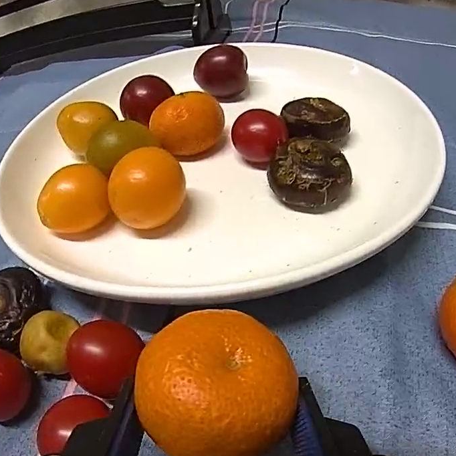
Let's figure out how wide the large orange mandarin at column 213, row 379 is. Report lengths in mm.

42

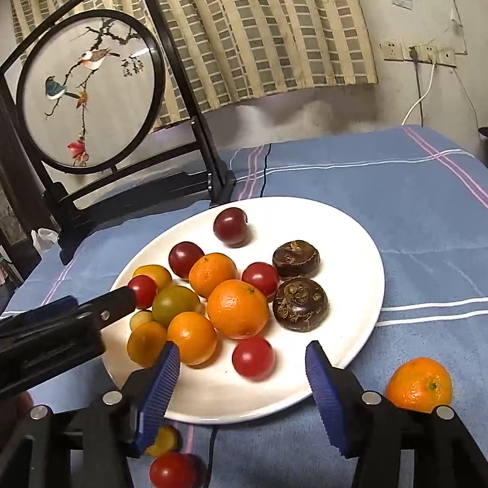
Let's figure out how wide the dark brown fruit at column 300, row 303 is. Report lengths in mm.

41

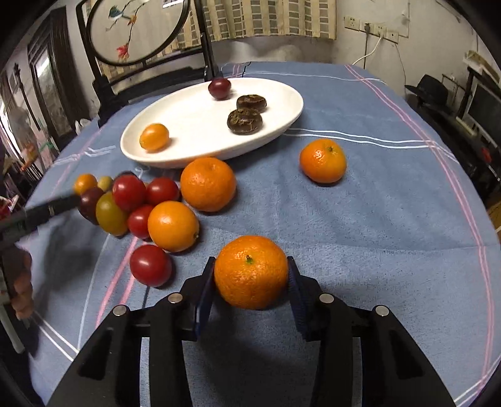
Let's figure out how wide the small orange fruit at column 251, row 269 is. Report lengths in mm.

41

